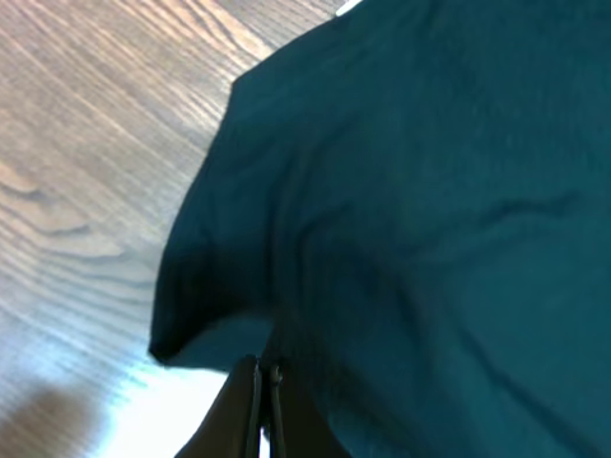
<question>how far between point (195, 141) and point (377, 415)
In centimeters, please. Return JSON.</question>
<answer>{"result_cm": 21.9}</answer>
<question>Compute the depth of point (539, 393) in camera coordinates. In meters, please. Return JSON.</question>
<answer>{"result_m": 0.293}</answer>
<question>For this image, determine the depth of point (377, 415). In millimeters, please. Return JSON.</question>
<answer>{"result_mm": 285}</answer>
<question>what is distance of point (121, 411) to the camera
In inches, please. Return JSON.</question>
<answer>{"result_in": 10.5}</answer>
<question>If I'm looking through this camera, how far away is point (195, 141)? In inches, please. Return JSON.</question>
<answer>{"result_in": 10.2}</answer>
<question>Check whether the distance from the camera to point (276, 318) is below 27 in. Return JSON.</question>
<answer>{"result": true}</answer>
